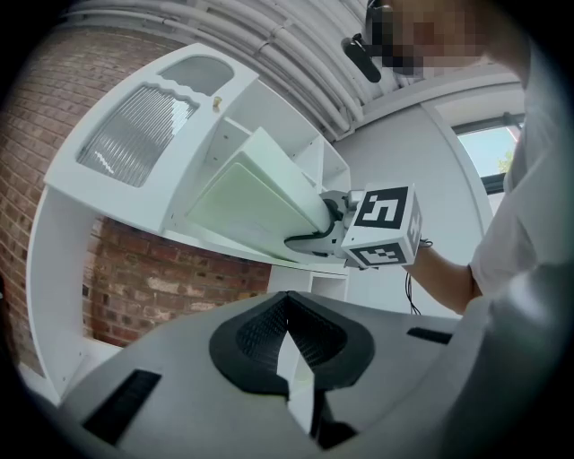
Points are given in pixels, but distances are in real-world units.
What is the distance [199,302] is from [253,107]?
0.885 m

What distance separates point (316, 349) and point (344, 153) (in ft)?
5.250

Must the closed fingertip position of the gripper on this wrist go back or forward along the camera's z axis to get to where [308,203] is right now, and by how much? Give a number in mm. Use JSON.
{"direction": "forward", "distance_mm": 74}

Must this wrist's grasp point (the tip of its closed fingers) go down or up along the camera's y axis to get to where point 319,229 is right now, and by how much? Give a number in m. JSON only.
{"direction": "up", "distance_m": 0.050}

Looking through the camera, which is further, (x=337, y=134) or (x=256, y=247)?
(x=337, y=134)

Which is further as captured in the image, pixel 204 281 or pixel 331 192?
pixel 204 281

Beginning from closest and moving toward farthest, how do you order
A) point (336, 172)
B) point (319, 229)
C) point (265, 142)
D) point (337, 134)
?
point (265, 142) < point (319, 229) < point (336, 172) < point (337, 134)

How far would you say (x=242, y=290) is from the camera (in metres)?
0.582

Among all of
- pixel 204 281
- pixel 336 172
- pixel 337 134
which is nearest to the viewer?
pixel 204 281

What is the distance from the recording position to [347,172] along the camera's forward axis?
30.30 inches

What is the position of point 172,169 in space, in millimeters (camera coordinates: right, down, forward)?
(-207, -106, 194)

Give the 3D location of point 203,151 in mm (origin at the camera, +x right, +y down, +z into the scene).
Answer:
(-220, -205, 300)

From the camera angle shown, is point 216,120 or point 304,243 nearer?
point 304,243

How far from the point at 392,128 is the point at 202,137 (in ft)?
5.146

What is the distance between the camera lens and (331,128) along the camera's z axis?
3.593 ft

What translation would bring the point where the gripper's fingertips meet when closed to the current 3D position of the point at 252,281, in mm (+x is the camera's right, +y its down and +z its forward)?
(-169, 209, 510)

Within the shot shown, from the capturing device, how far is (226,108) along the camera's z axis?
0.270m

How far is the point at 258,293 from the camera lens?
633 mm

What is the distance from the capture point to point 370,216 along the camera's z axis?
12.9cm

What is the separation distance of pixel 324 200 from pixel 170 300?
62.0 centimetres

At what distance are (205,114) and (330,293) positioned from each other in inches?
32.11

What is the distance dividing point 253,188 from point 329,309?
0.135 m

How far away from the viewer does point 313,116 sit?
3.808ft

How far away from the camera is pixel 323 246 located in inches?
7.55

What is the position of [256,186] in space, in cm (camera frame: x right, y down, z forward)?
(-3.3, -4.5, 14.4)

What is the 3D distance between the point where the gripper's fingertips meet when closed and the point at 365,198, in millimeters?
130

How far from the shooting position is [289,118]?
1.763 ft
